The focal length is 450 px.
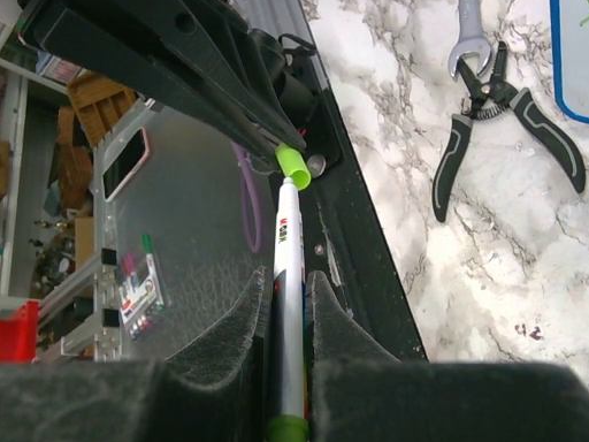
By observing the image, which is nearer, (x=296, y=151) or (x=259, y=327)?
(x=259, y=327)

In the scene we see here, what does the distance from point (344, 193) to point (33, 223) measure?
2.278 metres

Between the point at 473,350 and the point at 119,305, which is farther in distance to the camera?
the point at 119,305

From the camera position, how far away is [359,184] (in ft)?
1.610

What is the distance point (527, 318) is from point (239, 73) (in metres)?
0.284

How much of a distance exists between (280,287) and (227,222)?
0.501 meters

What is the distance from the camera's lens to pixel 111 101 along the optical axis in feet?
7.540

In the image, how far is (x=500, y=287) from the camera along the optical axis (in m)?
0.364

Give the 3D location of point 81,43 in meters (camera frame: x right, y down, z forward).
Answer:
(-0.090, -0.075, 0.193)

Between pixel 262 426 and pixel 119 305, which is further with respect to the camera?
pixel 119 305

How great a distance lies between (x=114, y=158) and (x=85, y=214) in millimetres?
1626

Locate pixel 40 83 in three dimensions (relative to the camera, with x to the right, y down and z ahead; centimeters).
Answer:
(-139.9, -75.9, 252.9)

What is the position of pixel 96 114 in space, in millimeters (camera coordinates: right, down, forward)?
(-988, -531, 2282)

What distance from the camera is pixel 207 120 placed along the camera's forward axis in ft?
0.734

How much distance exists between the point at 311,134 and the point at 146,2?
372 mm

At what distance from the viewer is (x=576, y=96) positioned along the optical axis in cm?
31.9

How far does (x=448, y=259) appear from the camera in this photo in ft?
1.316

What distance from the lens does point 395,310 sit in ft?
1.395

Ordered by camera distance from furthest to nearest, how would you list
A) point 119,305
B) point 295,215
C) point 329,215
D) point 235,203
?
point 119,305 → point 235,203 → point 329,215 → point 295,215

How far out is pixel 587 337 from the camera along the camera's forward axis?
1.029 feet

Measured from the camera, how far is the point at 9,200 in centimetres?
207.0

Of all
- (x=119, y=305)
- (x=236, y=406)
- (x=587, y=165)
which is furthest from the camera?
(x=119, y=305)

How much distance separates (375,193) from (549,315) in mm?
204
